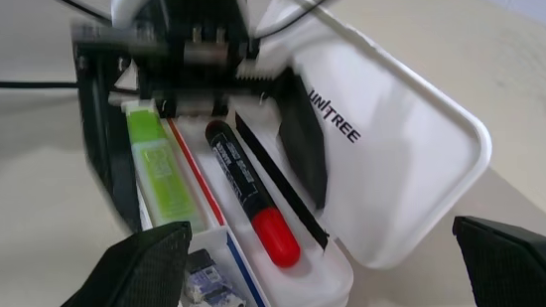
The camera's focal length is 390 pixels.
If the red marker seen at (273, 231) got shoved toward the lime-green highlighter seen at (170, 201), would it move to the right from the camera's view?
no

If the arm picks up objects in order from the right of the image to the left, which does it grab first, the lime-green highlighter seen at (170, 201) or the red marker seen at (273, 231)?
the red marker

